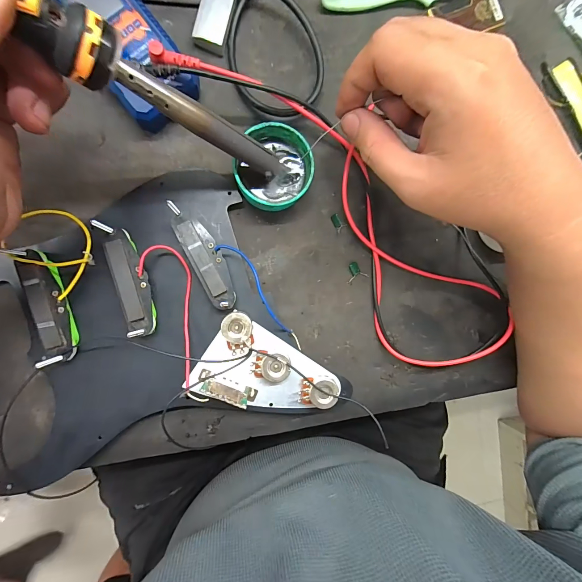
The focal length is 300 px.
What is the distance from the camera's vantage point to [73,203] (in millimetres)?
228

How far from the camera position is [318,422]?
10.61 inches

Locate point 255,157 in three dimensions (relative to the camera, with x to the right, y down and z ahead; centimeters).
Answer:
(-2.5, -9.4, 20.9)

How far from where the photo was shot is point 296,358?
24.0 cm

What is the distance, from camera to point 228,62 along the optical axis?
0.24 metres

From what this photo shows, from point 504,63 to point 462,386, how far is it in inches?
10.10

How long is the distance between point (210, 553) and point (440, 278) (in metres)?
0.31

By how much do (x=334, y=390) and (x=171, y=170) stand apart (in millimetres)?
218

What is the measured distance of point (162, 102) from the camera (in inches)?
6.37

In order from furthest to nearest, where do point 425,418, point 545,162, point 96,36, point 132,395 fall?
point 425,418 > point 132,395 > point 545,162 > point 96,36

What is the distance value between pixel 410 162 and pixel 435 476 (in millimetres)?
518

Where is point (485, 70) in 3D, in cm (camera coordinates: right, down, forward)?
(9.0, -10.2, 13.8)

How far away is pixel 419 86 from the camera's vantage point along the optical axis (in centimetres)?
15.0

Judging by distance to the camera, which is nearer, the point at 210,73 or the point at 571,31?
the point at 210,73

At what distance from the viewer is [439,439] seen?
0.49 meters

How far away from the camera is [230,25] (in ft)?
0.77

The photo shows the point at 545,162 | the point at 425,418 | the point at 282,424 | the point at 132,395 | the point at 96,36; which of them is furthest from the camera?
the point at 425,418

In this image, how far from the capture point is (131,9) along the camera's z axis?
20.6cm

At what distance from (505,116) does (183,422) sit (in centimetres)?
29.4

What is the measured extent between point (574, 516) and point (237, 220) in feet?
1.10

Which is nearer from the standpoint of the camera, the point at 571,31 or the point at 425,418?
the point at 571,31

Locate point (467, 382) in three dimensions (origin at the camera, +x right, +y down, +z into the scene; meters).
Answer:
(0.170, 0.088, 0.287)

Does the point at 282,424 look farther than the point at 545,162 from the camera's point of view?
Yes
